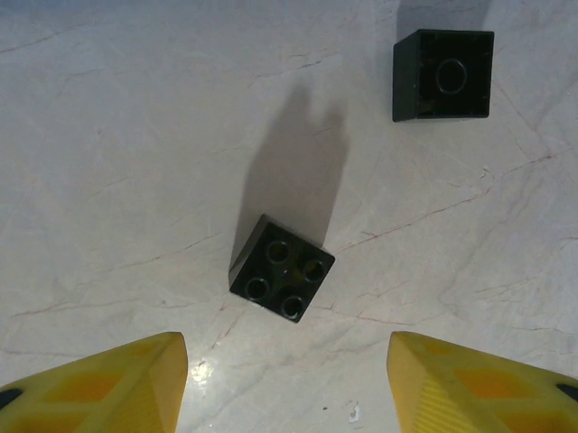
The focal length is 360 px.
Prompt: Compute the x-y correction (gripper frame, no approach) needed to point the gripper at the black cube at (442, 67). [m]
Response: right by 0.059, then up by 0.065

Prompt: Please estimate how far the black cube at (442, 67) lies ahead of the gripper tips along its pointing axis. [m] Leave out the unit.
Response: 0.075

